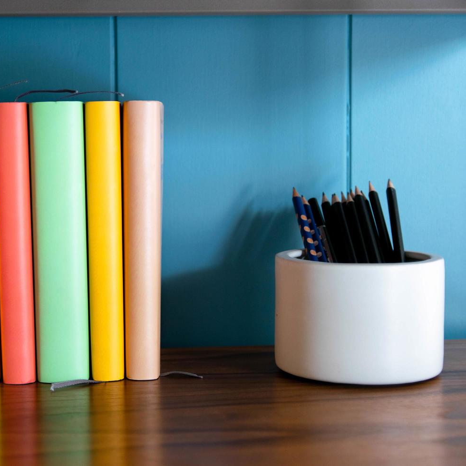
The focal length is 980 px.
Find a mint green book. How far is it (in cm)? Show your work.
Pixel: (58, 240)
Edges: (56, 102), (63, 379)
Apparent size = sqrt((63 - 56)**2 + (379 - 102)**2) = 277 px
True size ~ 20.6 cm
Depth = focal length * true size / apparent size = 980 * 20.6 / 277 = 72.9 cm
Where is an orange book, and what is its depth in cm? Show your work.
Pixel: (14, 240)
Edges: (9, 102), (20, 383)
Apparent size = sqrt((20 - 9)**2 + (383 - 102)**2) = 281 px
True size ~ 21.0 cm
Depth = focal length * true size / apparent size = 980 * 21.0 / 281 = 73.2 cm
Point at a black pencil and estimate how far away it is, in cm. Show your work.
Pixel: (394, 223)
Edges: (389, 179), (400, 261)
Apparent size = sqrt((400 - 389)**2 + (261 - 179)**2) = 83 px
True size ~ 6.4 cm
Depth = focal length * true size / apparent size = 980 * 6.4 / 83 = 75.6 cm
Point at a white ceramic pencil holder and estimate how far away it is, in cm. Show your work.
Pixel: (360, 319)
Edges: (274, 316), (443, 322)
Apparent size = sqrt((443 - 274)**2 + (322 - 316)**2) = 169 px
True size ~ 12.3 cm
Depth = focal length * true size / apparent size = 980 * 12.3 / 169 = 71.3 cm
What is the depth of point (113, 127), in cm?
72.5
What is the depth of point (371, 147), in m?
0.838
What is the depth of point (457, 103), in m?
0.839
